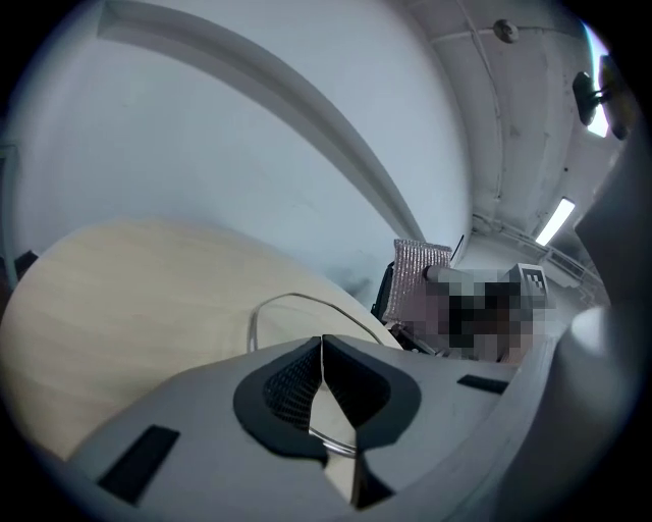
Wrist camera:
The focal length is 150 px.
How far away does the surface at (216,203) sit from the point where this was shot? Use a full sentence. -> The estimated depth of the surface at (216,203) from the camera is 23.6 inches.
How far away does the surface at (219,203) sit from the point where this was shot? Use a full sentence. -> The estimated depth of the surface at (219,203) from the camera is 23.9 inches.
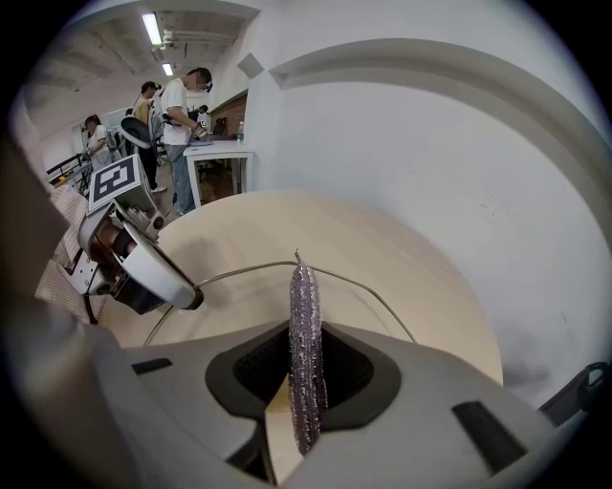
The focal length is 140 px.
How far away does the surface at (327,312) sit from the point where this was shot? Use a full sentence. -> The estimated depth of the surface at (327,312) from the camera is 8.9 inches.
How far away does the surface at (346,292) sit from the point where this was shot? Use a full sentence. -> The estimated depth of the surface at (346,292) from the camera is 10.4 inches.
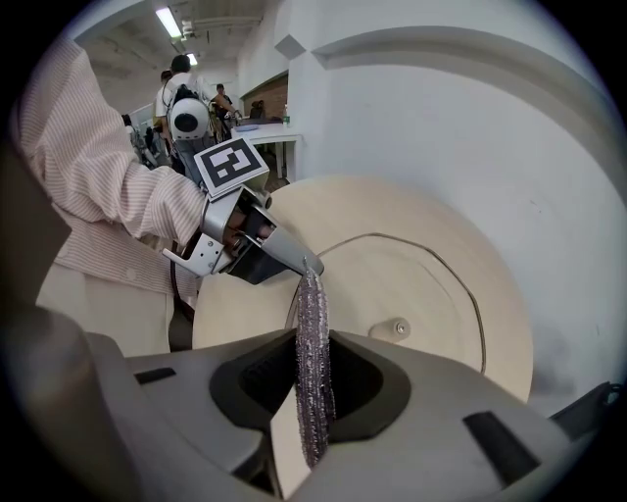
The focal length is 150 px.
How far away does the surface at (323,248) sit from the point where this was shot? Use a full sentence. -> The estimated depth of the surface at (323,248) from the camera is 12.2 inches.
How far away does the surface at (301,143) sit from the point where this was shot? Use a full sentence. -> The estimated depth of the surface at (301,143) from the camera is 46.3 inches.
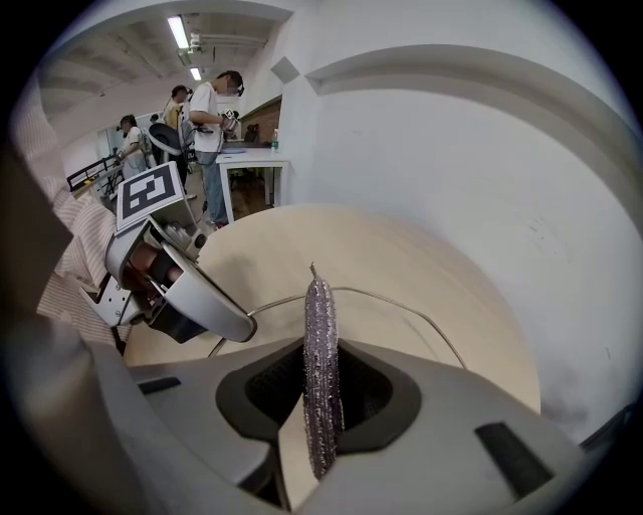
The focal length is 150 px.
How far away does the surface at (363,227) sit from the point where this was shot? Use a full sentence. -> The estimated depth of the surface at (363,227) from the camera is 18.7 inches.
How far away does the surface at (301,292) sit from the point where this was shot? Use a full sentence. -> The estimated depth of the surface at (301,292) from the camera is 10.3 inches.
